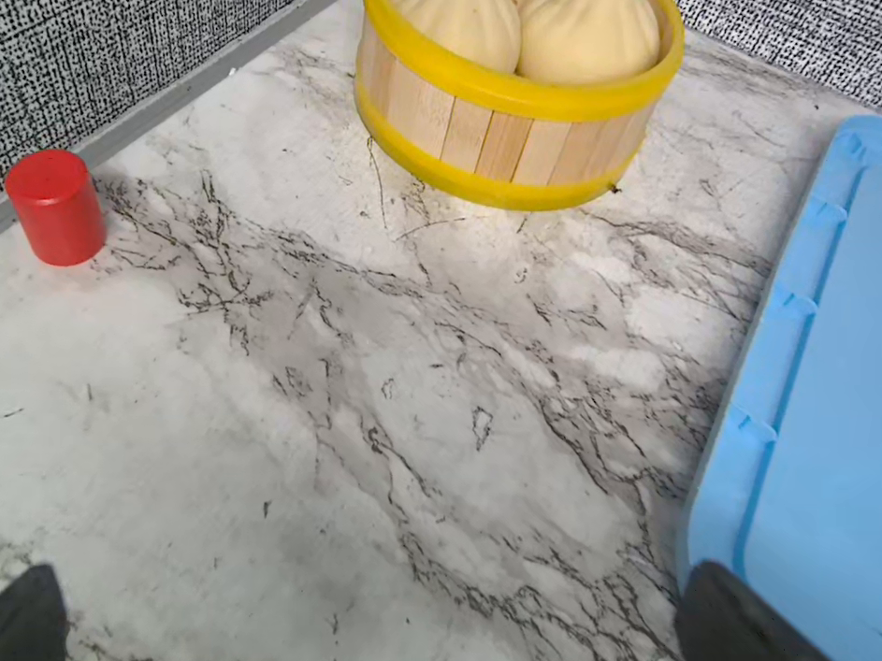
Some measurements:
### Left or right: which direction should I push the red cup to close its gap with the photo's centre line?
right

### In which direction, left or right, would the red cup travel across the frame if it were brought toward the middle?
right

